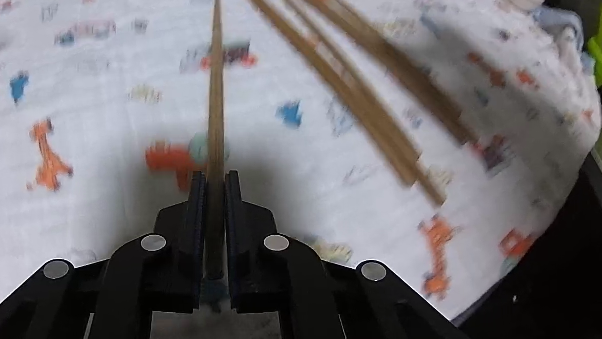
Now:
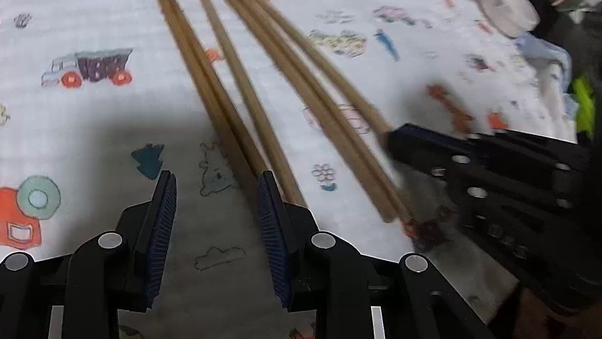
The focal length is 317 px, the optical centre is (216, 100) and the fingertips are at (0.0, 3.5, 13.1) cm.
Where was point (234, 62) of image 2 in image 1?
[330, 43]
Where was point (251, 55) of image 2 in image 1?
[340, 38]
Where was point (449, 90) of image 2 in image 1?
[483, 55]
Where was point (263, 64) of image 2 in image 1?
[349, 44]
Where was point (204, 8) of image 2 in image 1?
[293, 8]
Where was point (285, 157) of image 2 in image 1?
[383, 104]
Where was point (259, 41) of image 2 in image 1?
[342, 28]
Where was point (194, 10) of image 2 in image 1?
[287, 9]
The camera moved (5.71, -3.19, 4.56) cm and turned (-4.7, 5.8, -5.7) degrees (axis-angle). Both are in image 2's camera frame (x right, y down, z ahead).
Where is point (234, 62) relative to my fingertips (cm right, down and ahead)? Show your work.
Same point in image 1: (330, 43)
Lens distortion: too large to triangulate
Depth ≈ 18.8 cm
Right of the camera = (x − centre x) × depth / focal length = (234 − 216) × 18.8 / 317 = 1.1 cm
Down from the camera = (y − centre y) × depth / focal length = (62 − 100) × 18.8 / 317 = -2.3 cm
Offset = (right, down, depth) − fingertips = (1.1, -2.3, 18.8) − (0.0, 3.5, 13.1) = (1.1, -5.8, 5.7) cm
If I closed now, would that point be between the fingertips? no
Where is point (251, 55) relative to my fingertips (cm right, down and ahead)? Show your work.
Same point in image 1: (340, 38)
Lens distortion: too large to triangulate
Depth ≈ 19.7 cm
Right of the camera = (x − centre x) × depth / focal length = (251 − 216) × 19.7 / 317 = 2.2 cm
Down from the camera = (y − centre y) × depth / focal length = (55 − 100) × 19.7 / 317 = -2.8 cm
Offset = (right, down, depth) − fingertips = (2.2, -2.8, 19.7) − (0.0, 3.5, 13.1) = (2.2, -6.3, 6.6) cm
If I closed now, would that point be between the fingertips? no
